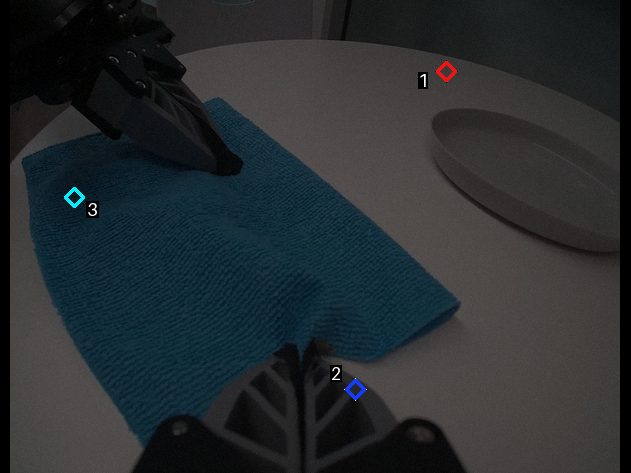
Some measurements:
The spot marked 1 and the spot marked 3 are 535mm apart.
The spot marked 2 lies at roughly 85mm from the camera.
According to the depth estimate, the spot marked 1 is 521mm from the camera.
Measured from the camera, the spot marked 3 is 166mm away.
